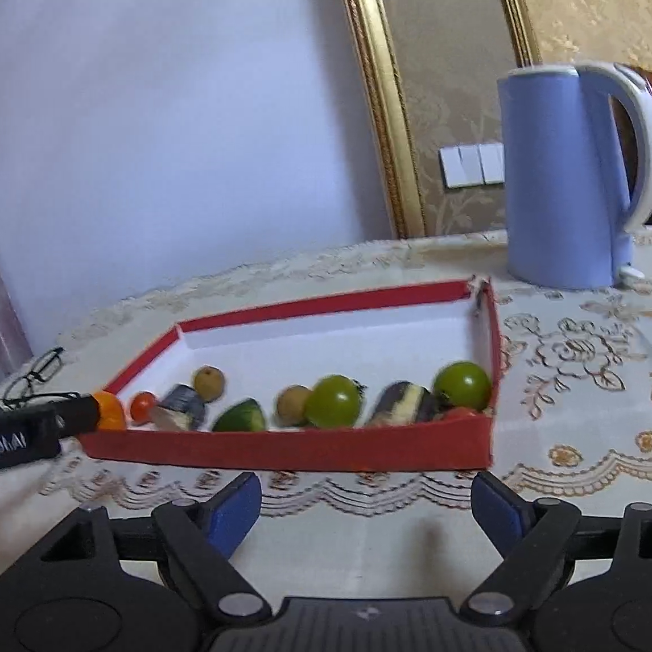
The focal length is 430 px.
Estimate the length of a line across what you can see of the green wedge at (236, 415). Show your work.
Physical size ≈ 2.9 cm
Endpoints: (219, 415), (264, 415)
Apparent size = 264 − 219 = 45 px
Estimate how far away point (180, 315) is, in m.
0.572
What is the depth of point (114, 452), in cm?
27.1
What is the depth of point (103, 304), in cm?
102.9
